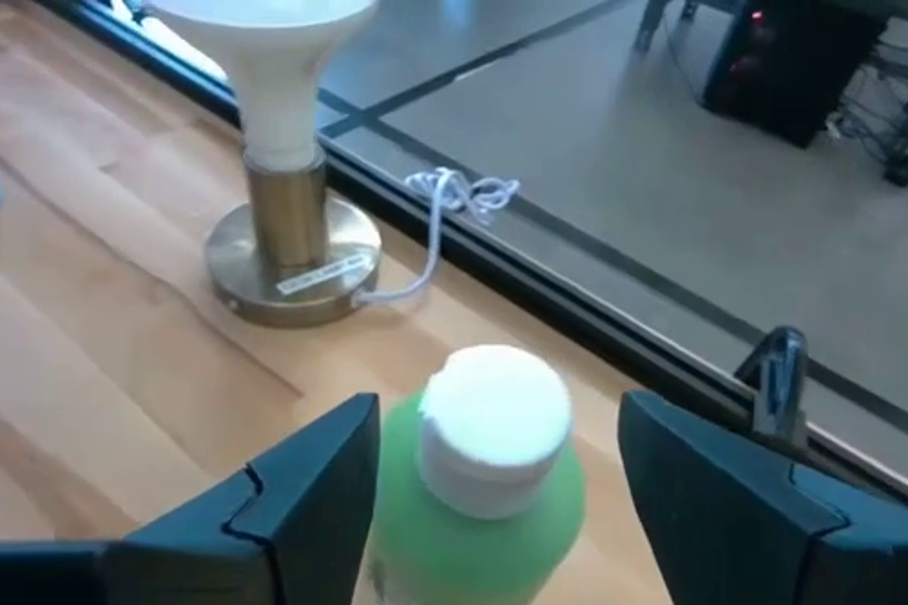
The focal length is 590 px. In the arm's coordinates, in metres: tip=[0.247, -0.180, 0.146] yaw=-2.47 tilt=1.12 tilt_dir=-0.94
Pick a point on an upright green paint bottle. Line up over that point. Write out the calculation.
Upright green paint bottle: at (497, 444)
Spot straight below the gripper: (514, 421)
Gap right in the image: about -0.004 m
Gap up in the image: about -0.007 m
Image right, in the arm's axes = (cos(yaw), sin(yaw)) = (cos(-2.47), sin(-2.47)) = (-0.783, -0.622)
Image up, in the arm's axes = (-sin(yaw), cos(yaw)) = (0.622, -0.783)
Move = gap right * image right + gap up * image up = -0.004 * (-0.783, -0.622) + (-0.007) * (0.622, -0.783) = (-0.001, 0.008) m
New position = tip + move = (0.247, -0.180) + (-0.001, 0.008) = (0.246, -0.172) m
Distance to move = sqrt((-0.001)^2 + 0.008^2) = 0.008 m
Already lined up (within 0.02 m)? 0.008 < 0.02, so yes
